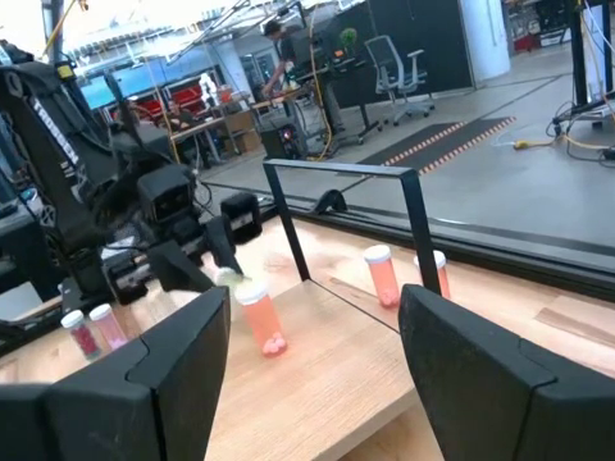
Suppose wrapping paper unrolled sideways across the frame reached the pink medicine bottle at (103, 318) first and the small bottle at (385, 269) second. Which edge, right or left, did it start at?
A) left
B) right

A

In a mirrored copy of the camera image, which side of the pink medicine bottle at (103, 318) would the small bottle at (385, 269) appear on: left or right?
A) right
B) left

B

